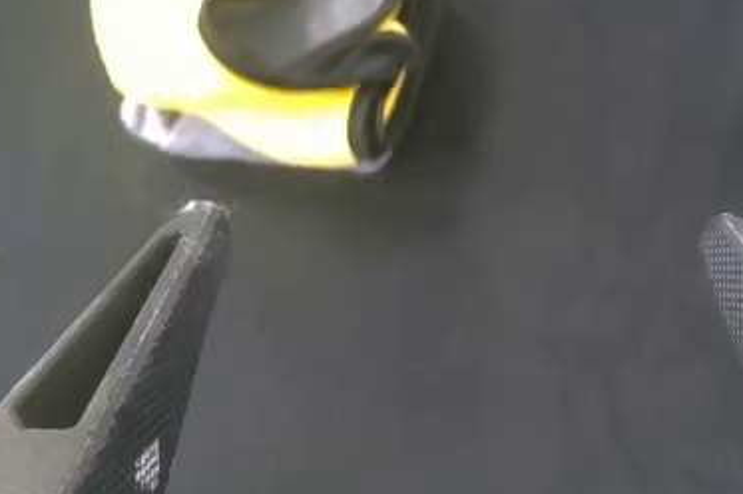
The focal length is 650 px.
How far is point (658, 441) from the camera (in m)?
0.337
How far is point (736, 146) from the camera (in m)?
0.374
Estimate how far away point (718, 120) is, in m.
0.379
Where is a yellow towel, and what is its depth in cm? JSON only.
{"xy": [218, 66], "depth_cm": 29.9}
